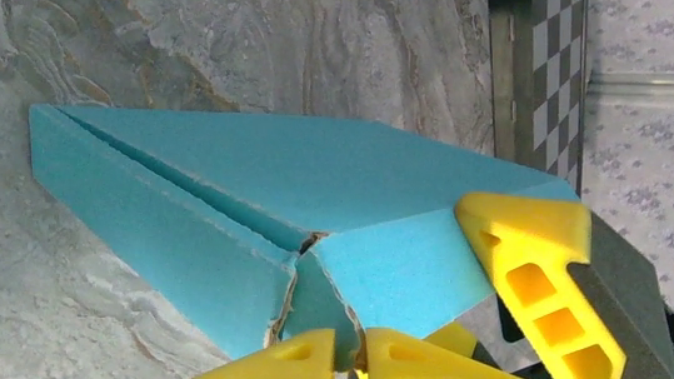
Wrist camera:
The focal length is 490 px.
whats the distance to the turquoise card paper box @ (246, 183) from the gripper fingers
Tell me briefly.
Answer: Around 5.1 cm to the turquoise card paper box @ (246, 183).
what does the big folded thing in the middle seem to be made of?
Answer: it seems to be made of cardboard.
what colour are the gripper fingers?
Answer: bright yellow
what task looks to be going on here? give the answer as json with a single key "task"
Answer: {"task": "handling or folding a turquoise cardboard box"}
